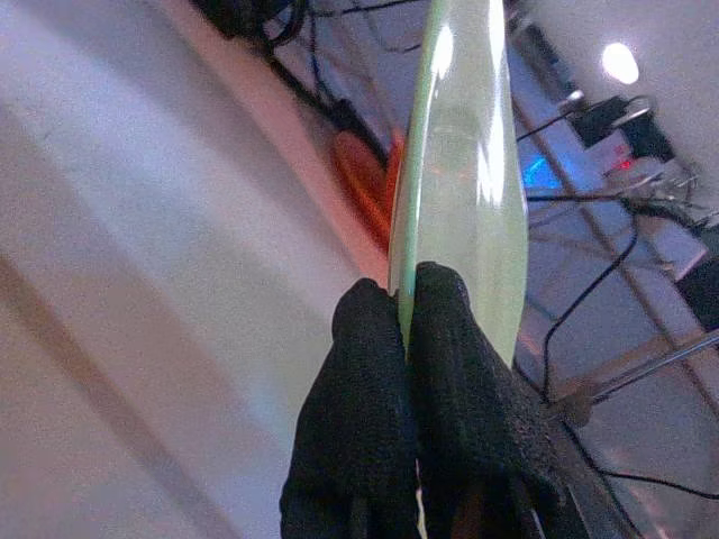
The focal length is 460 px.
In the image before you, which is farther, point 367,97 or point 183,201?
point 367,97

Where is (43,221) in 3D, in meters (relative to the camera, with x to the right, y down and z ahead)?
(-0.097, -0.015, 0.138)

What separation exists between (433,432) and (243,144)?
0.251 m

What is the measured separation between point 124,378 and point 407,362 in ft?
0.351

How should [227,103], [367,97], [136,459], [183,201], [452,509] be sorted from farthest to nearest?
1. [367,97]
2. [227,103]
3. [183,201]
4. [136,459]
5. [452,509]

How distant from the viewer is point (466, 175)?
169 millimetres

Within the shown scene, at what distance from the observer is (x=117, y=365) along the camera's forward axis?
0.142 meters

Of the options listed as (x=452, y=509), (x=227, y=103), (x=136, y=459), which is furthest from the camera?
(x=227, y=103)

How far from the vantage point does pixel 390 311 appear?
0.264 feet

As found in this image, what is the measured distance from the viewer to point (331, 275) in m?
0.277

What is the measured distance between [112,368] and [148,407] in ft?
0.053

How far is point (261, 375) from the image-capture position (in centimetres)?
17.0

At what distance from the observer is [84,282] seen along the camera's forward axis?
0.462ft

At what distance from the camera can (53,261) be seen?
0.138 metres

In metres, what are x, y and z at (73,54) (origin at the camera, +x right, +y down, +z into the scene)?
(-0.119, -0.089, 0.187)

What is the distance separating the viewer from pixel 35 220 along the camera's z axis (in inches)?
5.39

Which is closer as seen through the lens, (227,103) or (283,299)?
(283,299)

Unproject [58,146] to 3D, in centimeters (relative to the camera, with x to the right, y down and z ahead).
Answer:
(-10.1, -4.2, 15.1)

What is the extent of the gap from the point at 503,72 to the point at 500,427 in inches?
5.49

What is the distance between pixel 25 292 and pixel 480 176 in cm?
15.5

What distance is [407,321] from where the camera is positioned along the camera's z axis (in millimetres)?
80
